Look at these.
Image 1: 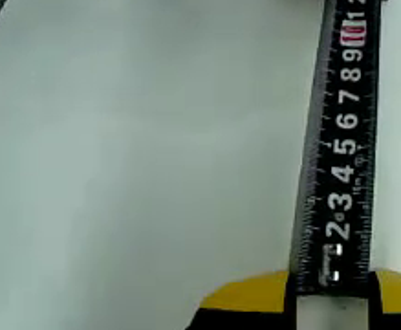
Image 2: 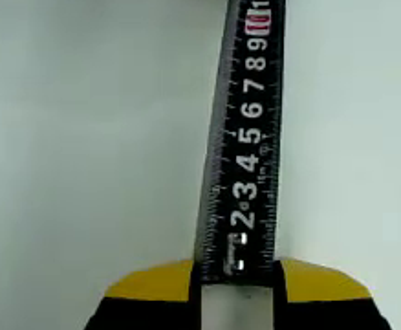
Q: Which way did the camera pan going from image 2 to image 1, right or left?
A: left
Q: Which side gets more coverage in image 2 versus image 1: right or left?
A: right
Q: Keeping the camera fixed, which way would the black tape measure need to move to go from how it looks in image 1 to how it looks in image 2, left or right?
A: left
